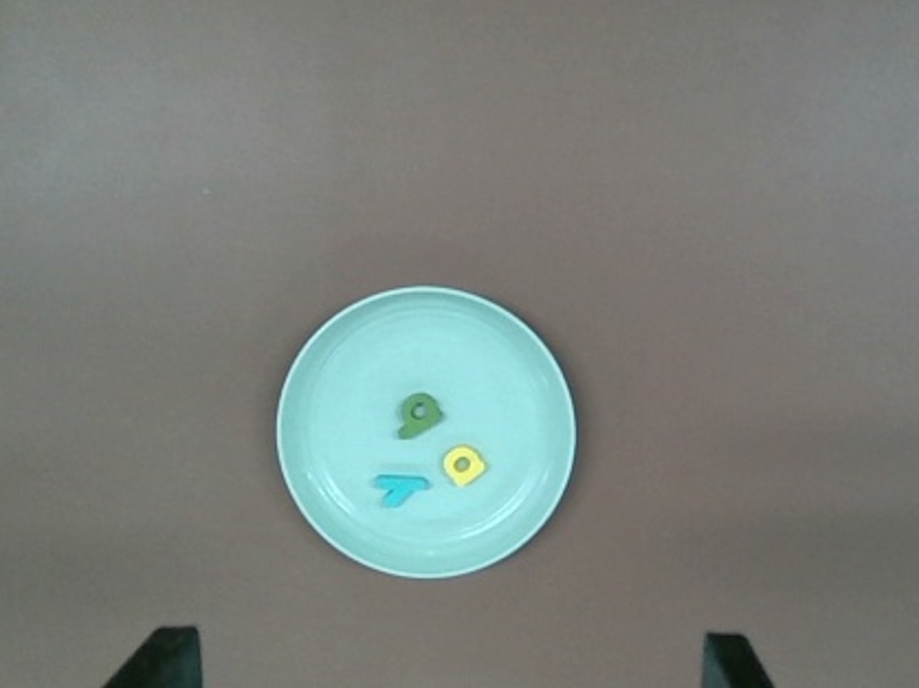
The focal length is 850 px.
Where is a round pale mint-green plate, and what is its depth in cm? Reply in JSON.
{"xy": [449, 344], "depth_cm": 57.7}
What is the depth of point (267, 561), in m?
0.603
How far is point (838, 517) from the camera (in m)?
0.601
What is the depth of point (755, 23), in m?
0.559
